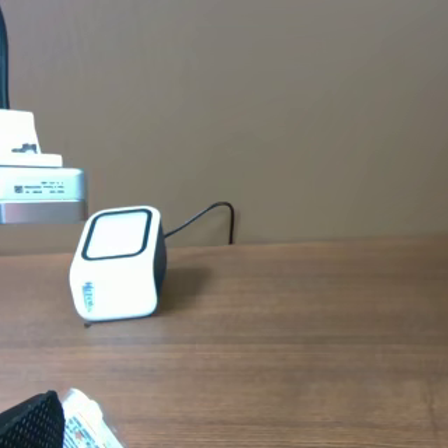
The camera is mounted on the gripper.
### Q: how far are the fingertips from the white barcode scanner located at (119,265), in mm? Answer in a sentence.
I estimate 414 mm.

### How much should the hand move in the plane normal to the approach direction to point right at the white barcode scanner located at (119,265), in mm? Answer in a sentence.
Go 171 mm to the left and 139 mm down.

